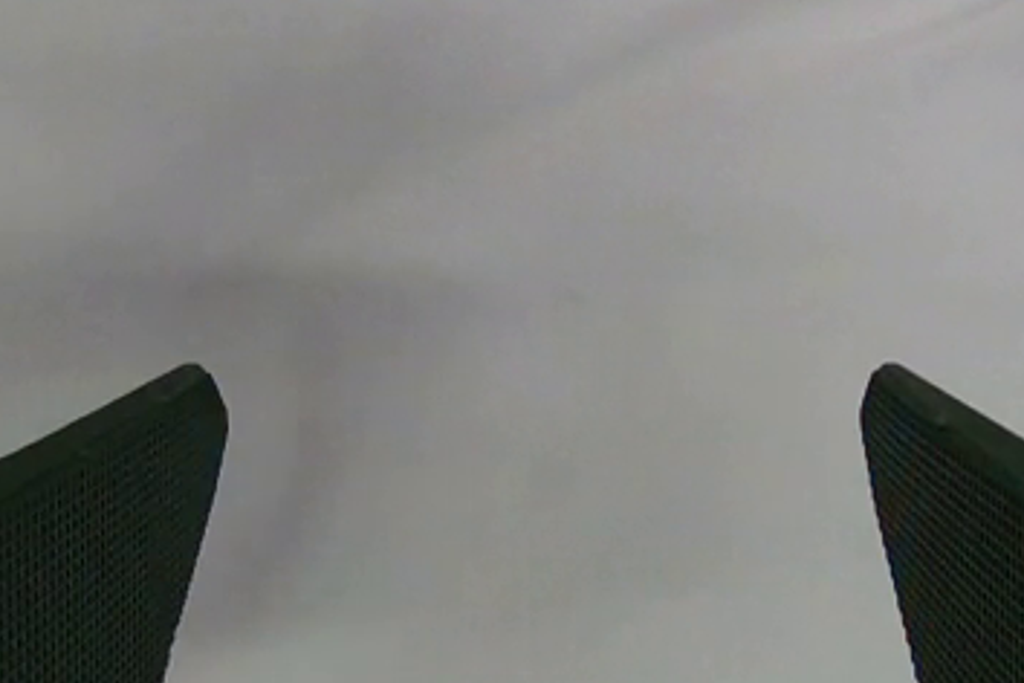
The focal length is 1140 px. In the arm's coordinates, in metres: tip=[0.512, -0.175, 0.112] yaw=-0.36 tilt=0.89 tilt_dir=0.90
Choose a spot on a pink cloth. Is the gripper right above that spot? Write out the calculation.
Pink cloth: pixel (533, 91)
Going straight down, the gripper lands at: (405, 325)
Offset right in the picture: about 0.027 m
Offset up in the picture: about 0.048 m
Picture right, in the arm's axes = (cos(yaw), sin(yaw)) = (cos(-0.36), sin(-0.36)) = (0.936, -0.352)
Picture up, in the arm's axes = (-sin(yaw), cos(yaw)) = (0.352, 0.936)
Move = offset right * picture right + offset up * picture up = 0.027 * (0.936, -0.352) + 0.048 * (0.352, 0.936) = (0.042, 0.035) m
Target = tip + move = (0.512, -0.175) + (0.042, 0.035) = (0.554, -0.140) m
Length of the move = sqrt(0.042^2 + 0.035^2) = 0.055 m
Lined up (within 0.02 m)? 0.055 >= 0.02, so no
